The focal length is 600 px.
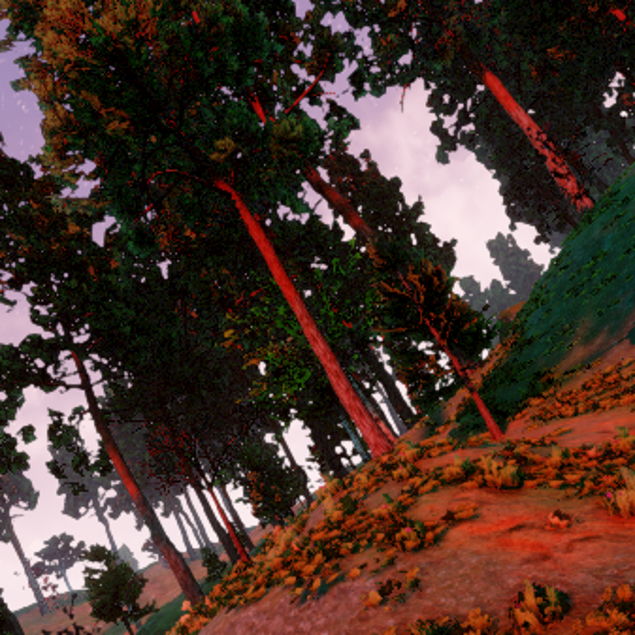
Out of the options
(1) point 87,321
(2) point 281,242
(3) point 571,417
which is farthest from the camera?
(2) point 281,242

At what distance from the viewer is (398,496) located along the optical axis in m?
10.0

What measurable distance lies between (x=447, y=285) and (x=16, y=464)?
111ft

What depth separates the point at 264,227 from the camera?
4495 cm

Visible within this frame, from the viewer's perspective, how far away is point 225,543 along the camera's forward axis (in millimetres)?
45545

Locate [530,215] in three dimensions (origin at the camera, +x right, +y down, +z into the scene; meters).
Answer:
(22.06, -9.95, 63.85)

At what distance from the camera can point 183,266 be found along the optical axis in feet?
145

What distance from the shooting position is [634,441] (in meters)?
9.77

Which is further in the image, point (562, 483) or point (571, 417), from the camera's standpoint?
point (571, 417)

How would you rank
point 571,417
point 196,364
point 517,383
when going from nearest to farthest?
point 571,417 < point 517,383 < point 196,364

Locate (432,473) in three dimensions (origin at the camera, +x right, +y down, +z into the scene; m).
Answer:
(2.05, 2.81, 10.30)

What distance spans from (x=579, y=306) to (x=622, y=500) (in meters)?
14.6

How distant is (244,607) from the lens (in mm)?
7989

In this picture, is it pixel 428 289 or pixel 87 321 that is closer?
pixel 428 289

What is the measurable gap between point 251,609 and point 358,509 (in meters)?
3.39

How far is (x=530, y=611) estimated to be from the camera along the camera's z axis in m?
5.25

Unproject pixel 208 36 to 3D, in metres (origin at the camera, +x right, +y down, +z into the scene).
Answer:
(-3.27, -8.29, 20.17)

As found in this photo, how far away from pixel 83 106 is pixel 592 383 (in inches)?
669

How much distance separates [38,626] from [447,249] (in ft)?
230

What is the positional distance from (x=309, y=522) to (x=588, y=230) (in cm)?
1639

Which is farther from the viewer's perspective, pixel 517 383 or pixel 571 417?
pixel 517 383

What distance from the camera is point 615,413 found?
1288 centimetres

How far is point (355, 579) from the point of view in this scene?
719 centimetres
